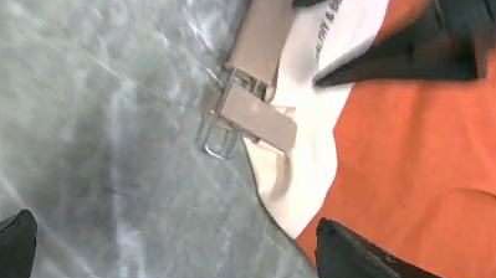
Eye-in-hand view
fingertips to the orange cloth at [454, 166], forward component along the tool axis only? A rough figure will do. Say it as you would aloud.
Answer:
fifteen centimetres
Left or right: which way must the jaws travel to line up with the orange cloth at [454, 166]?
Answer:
right
